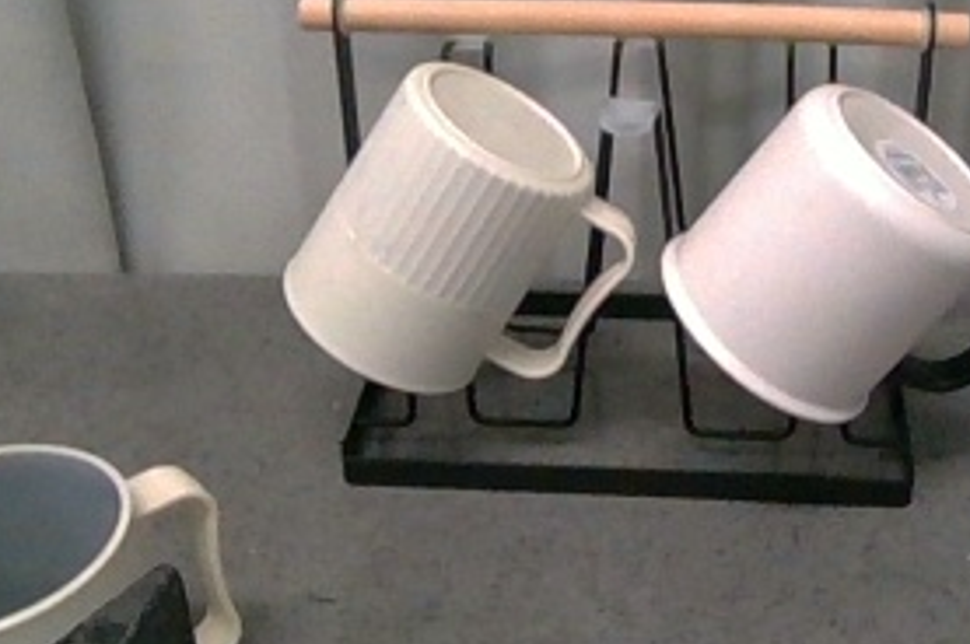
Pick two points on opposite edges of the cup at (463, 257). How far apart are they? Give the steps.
Actual size ≈ 11.6 cm
Opposite edges: (386, 382), (553, 115)
Apparent size = √((553 - 386)² + (382 - 115)²) = 315 px
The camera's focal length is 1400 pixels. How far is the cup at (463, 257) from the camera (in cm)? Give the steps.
Depth = focal length · actual size / apparent size = 1400 · 11.6 / 315 = 51.6 cm
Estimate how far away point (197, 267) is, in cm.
71.4
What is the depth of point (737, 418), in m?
0.587
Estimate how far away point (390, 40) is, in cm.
55.7
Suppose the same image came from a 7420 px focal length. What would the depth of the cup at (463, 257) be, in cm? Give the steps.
Depth = focal length · actual size / apparent size = 7420 · 11.6 / 315 = 273.2 cm
